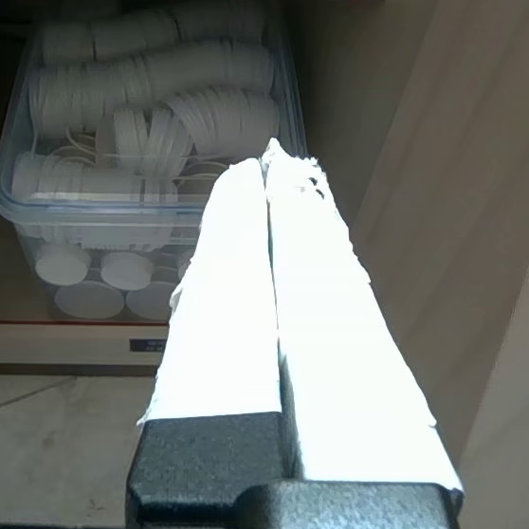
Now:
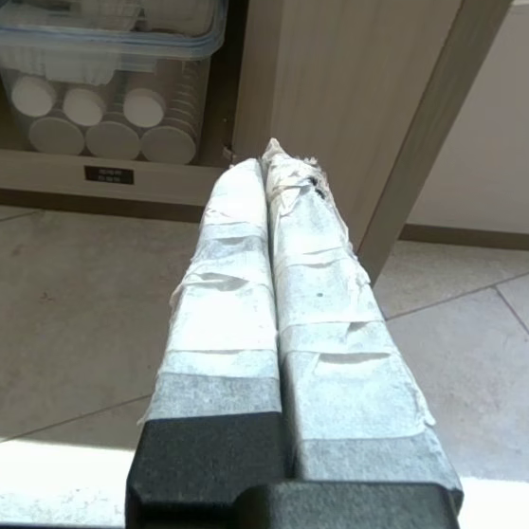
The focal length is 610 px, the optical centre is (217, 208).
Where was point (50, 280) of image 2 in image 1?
[96, 480]
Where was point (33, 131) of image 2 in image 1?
[60, 295]
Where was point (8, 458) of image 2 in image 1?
out of view
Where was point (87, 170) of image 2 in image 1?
[133, 342]
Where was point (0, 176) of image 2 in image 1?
[21, 350]
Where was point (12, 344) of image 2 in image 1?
out of view
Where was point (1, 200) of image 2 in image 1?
[21, 369]
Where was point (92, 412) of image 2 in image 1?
out of view
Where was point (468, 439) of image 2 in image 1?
out of view
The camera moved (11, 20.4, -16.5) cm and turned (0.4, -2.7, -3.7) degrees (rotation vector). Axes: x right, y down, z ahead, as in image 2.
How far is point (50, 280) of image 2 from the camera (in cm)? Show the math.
Match in image 1: (96, 480)
Lens distortion: small
Without the rotation = (96, 480) rotated by (-0.4, 2.7, 3.7) degrees = (108, 475)
Parallax in y = 475 - 280 = 195 px
Pixels from centre = 475 - 208 = 267 px
Depth = (focal length × move down - pixels from centre × move ahead) / parallax = (610 × 20.4 - 267 × (-16.5)) / 195 = (12444 - (-4405.5)) / 195 = 16849.5 / 195 = 86.4 cm
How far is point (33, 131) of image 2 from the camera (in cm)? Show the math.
Match in image 1: (60, 295)
Lens distortion: small
Without the rotation = (60, 295) rotated by (-0.4, 2.7, 3.7) degrees = (85, 289)
Parallax in y = 289 - 131 = 158 px
Pixels from centre = 289 - 208 = 81 px
Depth = (focal length × move down - pixels from centre × move ahead) / parallax = (610 × 20.4 - 81 × (-16.5)) / 158 = (12444 - (-1336.5)) / 158 = 13780.5 / 158 = 87.2 cm
